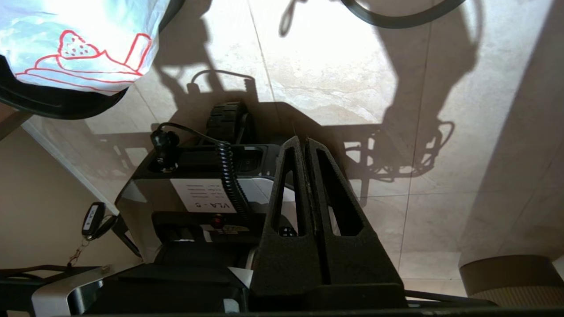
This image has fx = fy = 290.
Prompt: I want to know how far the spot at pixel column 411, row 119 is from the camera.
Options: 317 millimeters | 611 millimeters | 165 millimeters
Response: 611 millimeters

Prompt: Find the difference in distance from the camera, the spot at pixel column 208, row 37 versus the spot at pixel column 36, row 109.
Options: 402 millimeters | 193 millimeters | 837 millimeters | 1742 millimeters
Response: 193 millimeters

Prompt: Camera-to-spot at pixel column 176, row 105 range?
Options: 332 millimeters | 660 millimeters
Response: 660 millimeters

